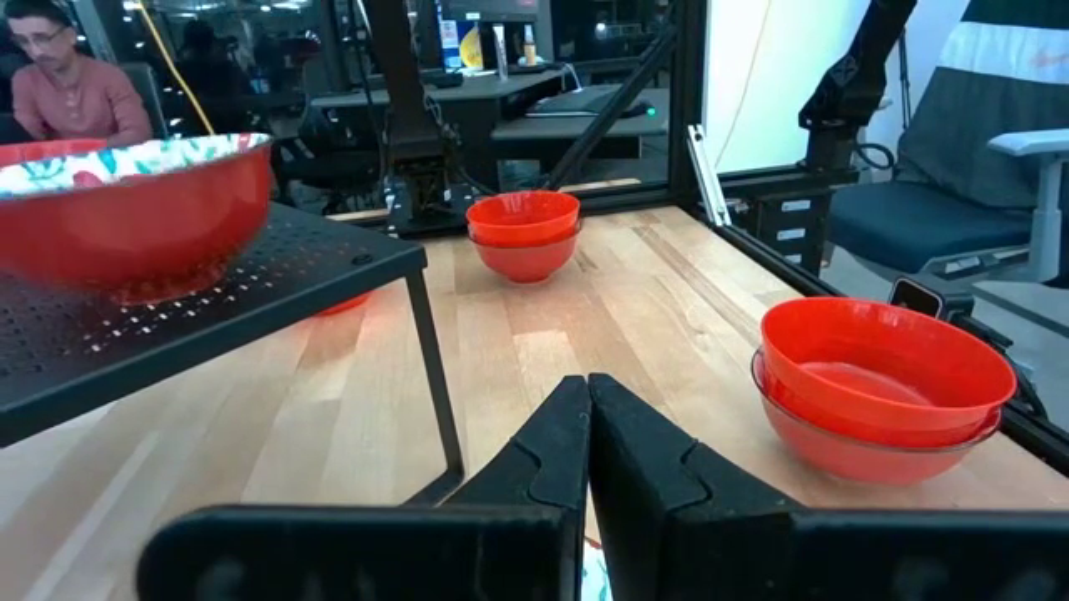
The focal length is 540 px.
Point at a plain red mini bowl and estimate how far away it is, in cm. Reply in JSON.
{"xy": [528, 264], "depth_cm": 54.6}
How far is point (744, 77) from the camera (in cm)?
310.8
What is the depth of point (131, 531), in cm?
31.0
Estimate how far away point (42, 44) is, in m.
1.590
